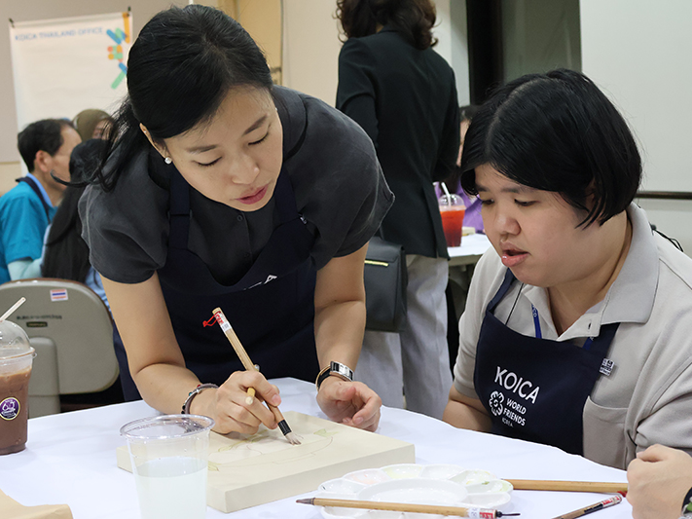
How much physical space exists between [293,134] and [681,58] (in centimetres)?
218

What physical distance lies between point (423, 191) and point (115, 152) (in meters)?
1.39

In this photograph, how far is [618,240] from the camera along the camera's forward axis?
1.14 m

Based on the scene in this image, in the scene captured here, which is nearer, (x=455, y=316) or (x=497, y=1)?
(x=455, y=316)

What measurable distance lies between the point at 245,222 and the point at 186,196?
0.41 ft

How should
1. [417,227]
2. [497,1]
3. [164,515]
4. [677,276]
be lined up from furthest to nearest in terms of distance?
1. [497,1]
2. [417,227]
3. [677,276]
4. [164,515]

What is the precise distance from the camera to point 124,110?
1257 millimetres

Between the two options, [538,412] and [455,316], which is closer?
[538,412]

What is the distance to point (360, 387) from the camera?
3.89ft

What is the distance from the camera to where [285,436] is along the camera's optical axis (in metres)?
1.04

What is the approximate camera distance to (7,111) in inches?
237

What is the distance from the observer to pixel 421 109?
2.42 meters

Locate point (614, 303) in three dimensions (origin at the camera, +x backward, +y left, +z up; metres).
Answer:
(-1.09, -0.41, -0.07)

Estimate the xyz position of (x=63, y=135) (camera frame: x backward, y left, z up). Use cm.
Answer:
(-352, 139, 61)

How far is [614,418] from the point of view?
42.1 inches

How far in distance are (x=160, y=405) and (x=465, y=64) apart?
3858mm

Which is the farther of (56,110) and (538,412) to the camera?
(56,110)

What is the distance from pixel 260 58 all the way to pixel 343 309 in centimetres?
55

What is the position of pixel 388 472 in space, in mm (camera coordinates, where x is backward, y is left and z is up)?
(-895, -54, -268)

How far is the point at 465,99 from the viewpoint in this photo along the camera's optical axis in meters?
4.73

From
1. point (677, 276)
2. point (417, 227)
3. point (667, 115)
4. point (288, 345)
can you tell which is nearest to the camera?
point (677, 276)

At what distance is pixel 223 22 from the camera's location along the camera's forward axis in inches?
42.8

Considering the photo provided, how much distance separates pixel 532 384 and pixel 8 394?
2.72ft
